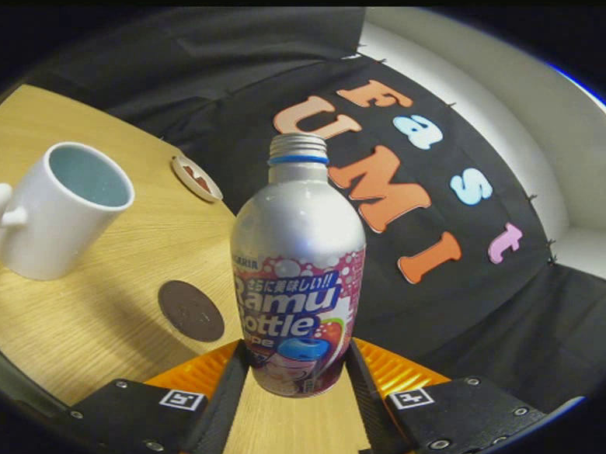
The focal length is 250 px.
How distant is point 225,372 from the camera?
92 millimetres

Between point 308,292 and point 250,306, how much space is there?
29 mm

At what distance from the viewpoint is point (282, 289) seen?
9.7cm

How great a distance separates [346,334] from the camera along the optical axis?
0.12m

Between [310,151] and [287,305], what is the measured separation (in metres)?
0.08

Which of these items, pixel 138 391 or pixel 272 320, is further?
pixel 272 320

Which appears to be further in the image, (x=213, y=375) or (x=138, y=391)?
(x=213, y=375)

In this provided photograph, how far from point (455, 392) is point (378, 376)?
0.129 feet

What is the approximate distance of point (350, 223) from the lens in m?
0.11

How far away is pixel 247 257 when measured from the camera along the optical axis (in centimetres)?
10.0

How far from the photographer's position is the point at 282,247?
0.09m

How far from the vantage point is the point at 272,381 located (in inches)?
4.39

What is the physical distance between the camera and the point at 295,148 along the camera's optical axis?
0.11 meters

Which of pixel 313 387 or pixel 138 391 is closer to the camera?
pixel 138 391

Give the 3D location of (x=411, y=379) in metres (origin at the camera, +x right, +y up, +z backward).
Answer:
(0.050, -0.075, -0.082)

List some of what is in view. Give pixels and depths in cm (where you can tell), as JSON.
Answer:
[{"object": "table", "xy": [120, 315]}, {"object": "dark round coaster", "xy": [189, 311]}, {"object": "white cup", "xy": [50, 209]}, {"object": "bottle", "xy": [297, 275], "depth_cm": 9.5}]

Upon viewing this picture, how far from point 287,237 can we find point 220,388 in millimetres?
78

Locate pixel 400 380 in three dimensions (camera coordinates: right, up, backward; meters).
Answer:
(0.044, -0.075, -0.083)
